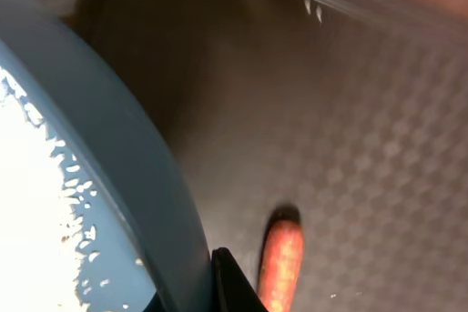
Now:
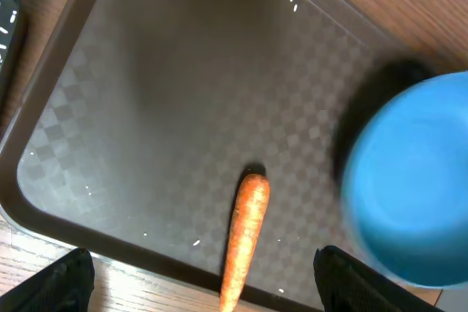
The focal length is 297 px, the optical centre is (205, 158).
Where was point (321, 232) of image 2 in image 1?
[389, 287]
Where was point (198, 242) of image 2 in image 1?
hidden
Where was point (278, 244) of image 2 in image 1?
[331, 300]
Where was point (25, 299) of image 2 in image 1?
on the gripper
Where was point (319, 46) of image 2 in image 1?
[352, 58]
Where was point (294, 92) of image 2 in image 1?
[326, 119]
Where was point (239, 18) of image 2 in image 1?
[242, 46]
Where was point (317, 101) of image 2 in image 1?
[359, 125]
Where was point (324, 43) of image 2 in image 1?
[359, 52]
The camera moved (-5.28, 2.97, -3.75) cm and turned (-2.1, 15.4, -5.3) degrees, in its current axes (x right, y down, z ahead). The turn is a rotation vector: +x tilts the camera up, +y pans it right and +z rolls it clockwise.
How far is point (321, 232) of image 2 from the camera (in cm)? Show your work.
Match in image 1: (389, 287)
Lens distortion: small
With the camera's turn undone = (389, 287) rotated by (2.1, -15.4, 5.3) degrees = (280, 272)
Parallax in x = 280 - 321 = -41 px
Pixels from centre = 280 - 205 = 75 px
Depth = (focal length * move right - pixels from centre * move ahead) / parallax = (297 * (-5.28) - 75 * (-3.75)) / (-41) = (-1568.16 - (-281.25)) / (-41) = -1286.91 / (-41) = 31.4 cm
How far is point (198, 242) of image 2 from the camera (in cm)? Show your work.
Match in image 1: hidden, so can't triangulate
Depth ≈ 28.4 cm
